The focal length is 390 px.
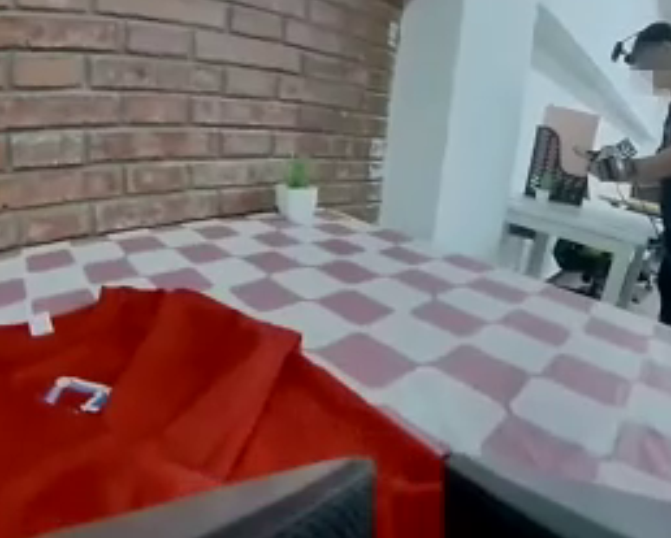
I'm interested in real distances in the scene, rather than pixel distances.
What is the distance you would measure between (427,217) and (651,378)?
0.727 m

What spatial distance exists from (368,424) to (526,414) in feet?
0.439

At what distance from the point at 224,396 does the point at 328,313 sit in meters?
0.189

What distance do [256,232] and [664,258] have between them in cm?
138.6

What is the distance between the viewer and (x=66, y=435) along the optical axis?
238mm

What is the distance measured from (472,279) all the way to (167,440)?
1.525 ft

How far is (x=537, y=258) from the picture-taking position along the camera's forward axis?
6.592 feet

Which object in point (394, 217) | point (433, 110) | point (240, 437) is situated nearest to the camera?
point (240, 437)

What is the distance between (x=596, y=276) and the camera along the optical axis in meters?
2.013

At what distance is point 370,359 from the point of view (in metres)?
0.360

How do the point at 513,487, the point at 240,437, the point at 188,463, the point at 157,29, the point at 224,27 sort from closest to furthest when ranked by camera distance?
1. the point at 513,487
2. the point at 188,463
3. the point at 240,437
4. the point at 157,29
5. the point at 224,27

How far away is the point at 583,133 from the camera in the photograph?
4.534 feet

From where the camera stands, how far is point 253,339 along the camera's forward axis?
1.063 ft

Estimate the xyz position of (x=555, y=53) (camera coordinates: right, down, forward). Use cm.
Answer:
(101.3, -105.3, 154.8)

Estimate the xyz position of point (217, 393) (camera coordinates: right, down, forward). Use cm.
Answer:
(-8.5, 8.7, 27.3)

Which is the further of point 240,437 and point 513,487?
point 240,437

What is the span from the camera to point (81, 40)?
0.527m

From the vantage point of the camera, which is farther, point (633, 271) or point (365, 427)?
point (633, 271)

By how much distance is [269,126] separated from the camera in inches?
31.64

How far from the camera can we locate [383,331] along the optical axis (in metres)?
0.408

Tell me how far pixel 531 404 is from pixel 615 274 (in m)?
1.074

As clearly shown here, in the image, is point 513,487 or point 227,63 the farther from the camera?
point 227,63

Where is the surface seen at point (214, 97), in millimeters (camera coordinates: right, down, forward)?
(-233, -318, 706)
